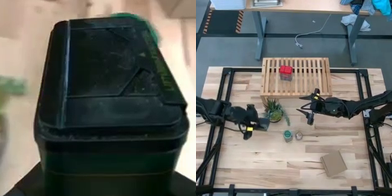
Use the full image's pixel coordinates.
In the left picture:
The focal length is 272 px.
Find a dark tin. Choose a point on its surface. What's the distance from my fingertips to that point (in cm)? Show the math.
Where the fingertips would meet: at (91, 168), depth ≈ 11.0 cm
Dark tin: at (110, 118), depth ≈ 5.4 cm
Forward = object depth − fingertip depth = 5.4 − 11.0 = -5.6 cm
Right of the fingertips ≈ -0.1 cm
Down from the fingertips ≈ -2.0 cm
Straight-line distance = √(forward² + right² + down²) = √((-5.6)² + (-0.1)² + (-2.0)²) = 5.9 cm
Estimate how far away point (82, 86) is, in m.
0.061
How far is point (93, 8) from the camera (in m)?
0.396
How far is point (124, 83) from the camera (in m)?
0.061
